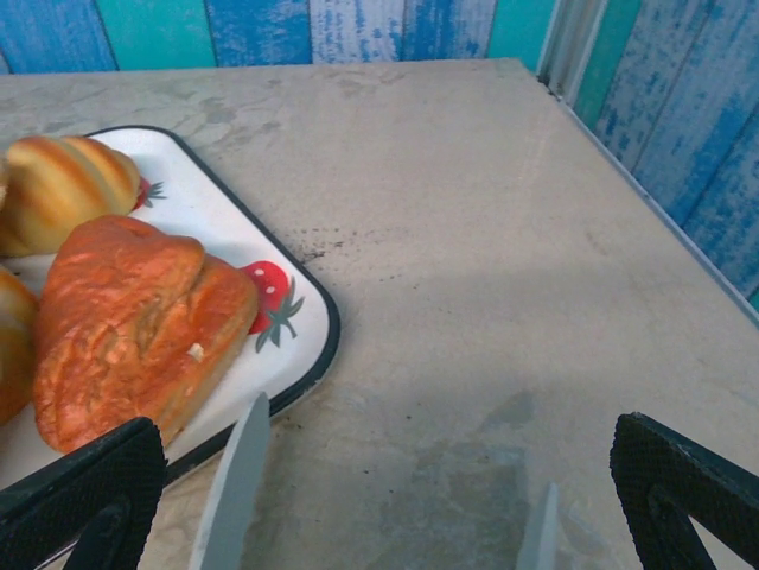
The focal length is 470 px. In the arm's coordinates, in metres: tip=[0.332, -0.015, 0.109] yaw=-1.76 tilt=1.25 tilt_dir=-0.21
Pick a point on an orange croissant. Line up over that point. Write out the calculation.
Orange croissant: pixel (67, 181)
Spot straight below the gripper: (374, 565)
Gap right in the image ≈ -0.171 m
Gap up in the image ≈ 0.170 m
Image right, in the arm's axes = (cos(yaw), sin(yaw)) = (cos(-1.76), sin(-1.76)) = (-0.188, -0.982)
Image up, in the arm's axes = (-sin(yaw), cos(yaw)) = (0.982, -0.188)
Move = gap right × image right + gap up × image up = -0.171 × (-0.188, -0.982) + 0.170 × (0.982, -0.188) = (0.199, 0.136) m
New position = tip + move = (0.332, -0.015) + (0.199, 0.136) = (0.531, 0.121) m
Length of the move = √(0.199² + 0.136²) = 0.241 m
Lined up to begin with (within 0.02 m)? 0.241 ≥ 0.02, so no
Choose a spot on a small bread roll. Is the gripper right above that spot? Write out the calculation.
Small bread roll: pixel (17, 299)
Spot straight below the gripper: (374, 565)
Gap right in the image ≈ -0.159 m
Gap up in the image ≈ 0.091 m
Image right, in the arm's axes = (cos(yaw), sin(yaw)) = (cos(-1.76), sin(-1.76)) = (-0.188, -0.982)
Image up, in the arm's axes = (-sin(yaw), cos(yaw)) = (0.982, -0.188)
Move = gap right × image right + gap up × image up = -0.159 × (-0.188, -0.982) + 0.091 × (0.982, -0.188) = (0.119, 0.139) m
New position = tip + move = (0.332, -0.015) + (0.119, 0.139) = (0.451, 0.124) m
Length of the move = √(0.119² + 0.139²) = 0.183 m
Lined up (within 0.02 m)? 0.183 ≥ 0.02, so no
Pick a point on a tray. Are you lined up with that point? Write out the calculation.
Tray: pixel (291, 347)
Spot straight below the gripper: (374, 565)
Gap right in the image ≈ -0.042 m
Gap up in the image ≈ 0.093 m
Image right, in the arm's axes = (cos(yaw), sin(yaw)) = (cos(-1.76), sin(-1.76)) = (-0.188, -0.982)
Image up, in the arm's axes = (-sin(yaw), cos(yaw)) = (0.982, -0.188)
Move = gap right × image right + gap up × image up = -0.042 × (-0.188, -0.982) + 0.093 × (0.982, -0.188) = (0.099, 0.024) m
New position = tip + move = (0.332, -0.015) + (0.099, 0.024) = (0.431, 0.009) m
Length of the move = √(0.099² + 0.024²) = 0.102 m
Lined up (within 0.02 m)? 0.102 ≥ 0.02, so no
